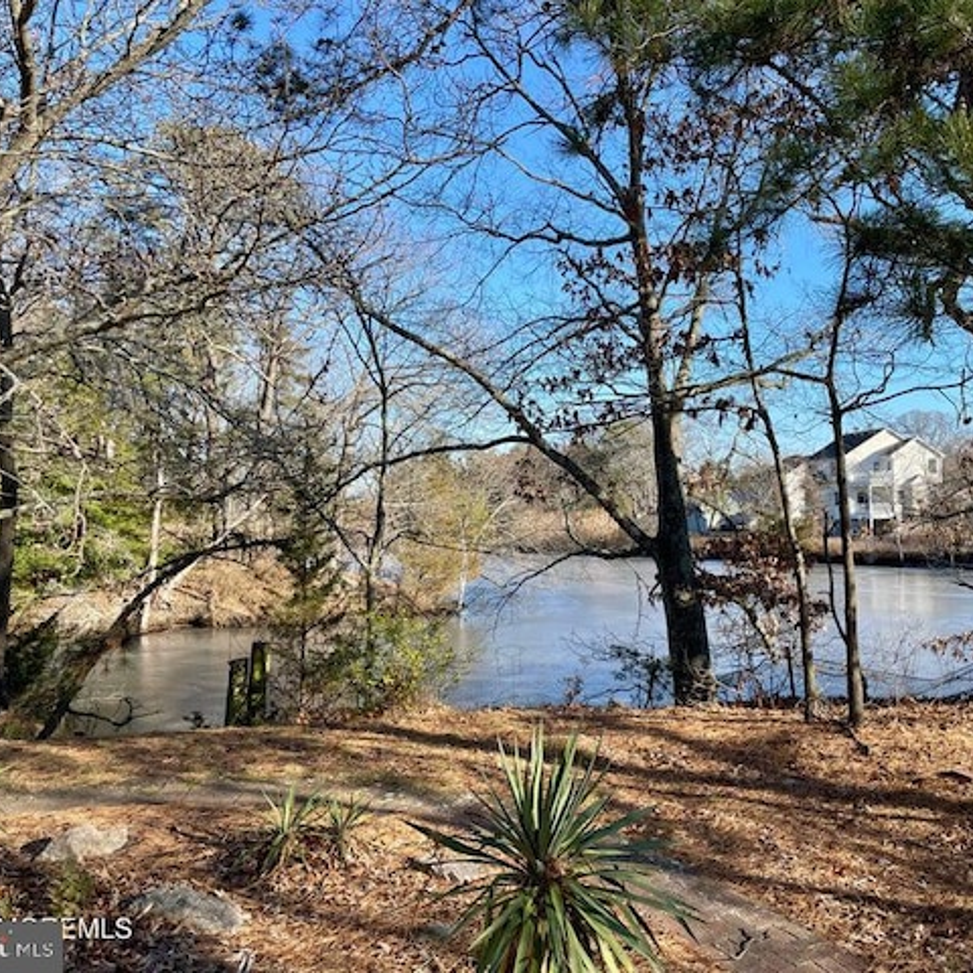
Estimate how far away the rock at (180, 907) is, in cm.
272.7
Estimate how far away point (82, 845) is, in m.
3.197
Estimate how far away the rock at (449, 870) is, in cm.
311.7
